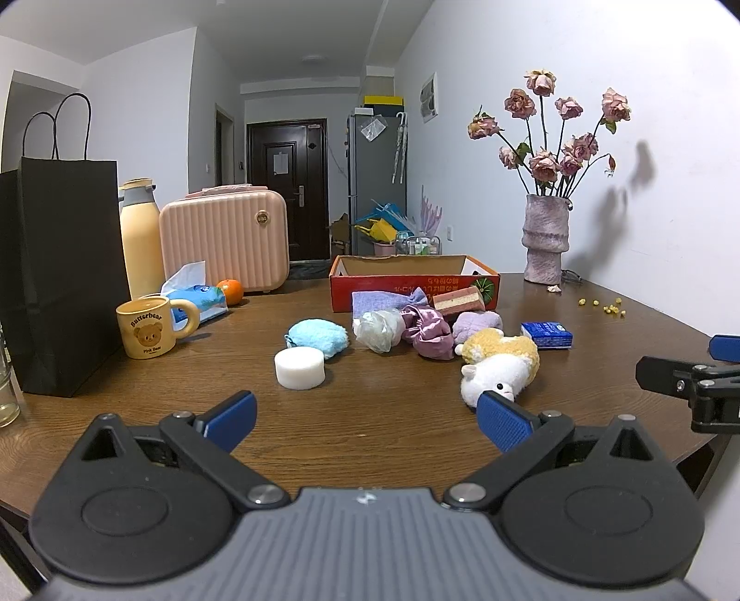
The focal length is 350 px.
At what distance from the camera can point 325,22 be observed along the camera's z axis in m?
2.409

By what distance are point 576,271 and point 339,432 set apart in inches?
39.62

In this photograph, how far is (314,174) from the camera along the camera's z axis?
15.552 ft

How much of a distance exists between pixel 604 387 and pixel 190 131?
10.612 feet

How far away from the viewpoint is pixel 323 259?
5.165 meters

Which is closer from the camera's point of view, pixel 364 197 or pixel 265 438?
pixel 265 438

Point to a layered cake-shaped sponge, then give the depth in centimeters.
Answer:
(459, 299), 50.9 centimeters

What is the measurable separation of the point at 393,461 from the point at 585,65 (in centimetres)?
118.9

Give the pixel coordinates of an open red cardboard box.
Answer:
[411,279]

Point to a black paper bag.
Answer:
[59,278]

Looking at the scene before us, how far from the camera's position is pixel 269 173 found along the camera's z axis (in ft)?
15.180

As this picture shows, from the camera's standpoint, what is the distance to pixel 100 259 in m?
0.434

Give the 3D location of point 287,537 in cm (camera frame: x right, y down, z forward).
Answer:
(-1.3, 3.8, 4.7)

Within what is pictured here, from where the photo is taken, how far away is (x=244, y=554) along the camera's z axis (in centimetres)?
4.2

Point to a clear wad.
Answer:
[379,329]

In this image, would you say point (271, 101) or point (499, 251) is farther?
point (271, 101)

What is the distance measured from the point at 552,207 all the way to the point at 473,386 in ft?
2.193

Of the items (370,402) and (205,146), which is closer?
(370,402)

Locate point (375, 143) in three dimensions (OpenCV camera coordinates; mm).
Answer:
(72, -1599, 3078)

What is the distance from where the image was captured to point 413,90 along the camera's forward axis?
266.4cm

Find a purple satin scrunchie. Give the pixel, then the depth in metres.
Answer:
(427,330), 0.446 metres

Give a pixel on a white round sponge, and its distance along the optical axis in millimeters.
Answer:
(299, 367), 388 millimeters

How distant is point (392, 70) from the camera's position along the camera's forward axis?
130.85 inches
